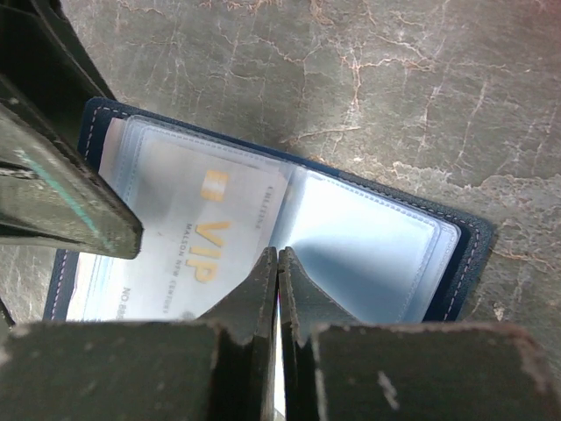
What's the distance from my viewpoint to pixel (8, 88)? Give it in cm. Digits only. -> 10
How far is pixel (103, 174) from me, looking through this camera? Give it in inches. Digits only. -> 5
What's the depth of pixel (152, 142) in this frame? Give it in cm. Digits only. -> 14
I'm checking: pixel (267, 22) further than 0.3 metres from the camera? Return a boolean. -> False
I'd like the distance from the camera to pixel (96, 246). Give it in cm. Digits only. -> 12
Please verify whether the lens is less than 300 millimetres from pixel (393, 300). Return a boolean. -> True
